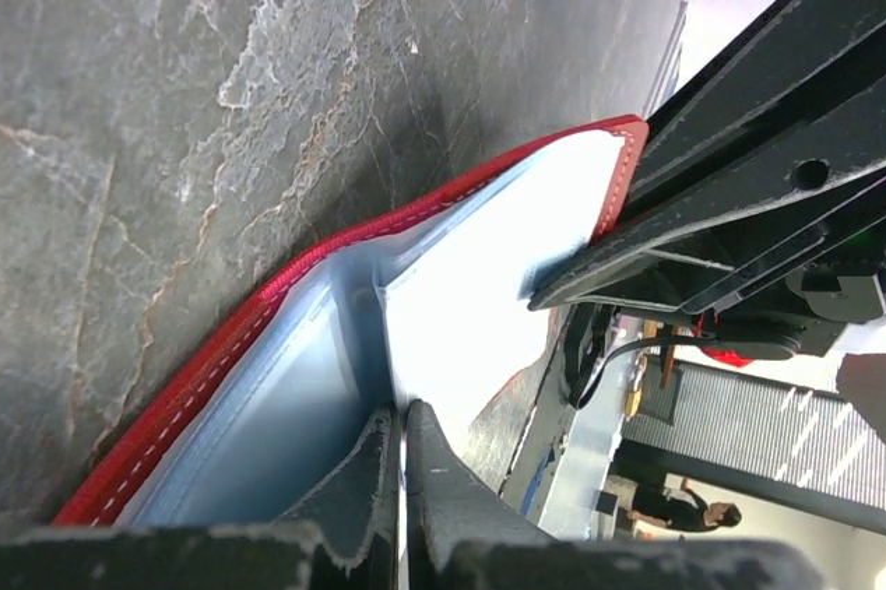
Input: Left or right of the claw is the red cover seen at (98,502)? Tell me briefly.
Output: For the red cover seen at (98,502), it's left.
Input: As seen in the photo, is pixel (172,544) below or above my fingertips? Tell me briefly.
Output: Pixel (172,544) appears below the fingertips in the photo.
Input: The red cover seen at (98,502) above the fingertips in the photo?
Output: No.
